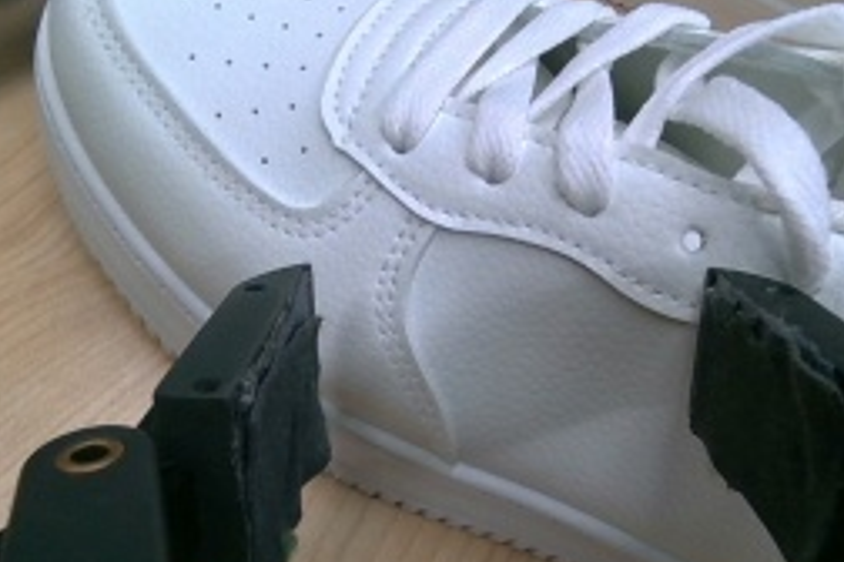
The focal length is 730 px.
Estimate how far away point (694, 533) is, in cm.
12.6
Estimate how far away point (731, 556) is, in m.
0.123
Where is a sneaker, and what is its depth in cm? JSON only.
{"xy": [333, 102], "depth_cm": 12.6}
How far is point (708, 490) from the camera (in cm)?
10.6
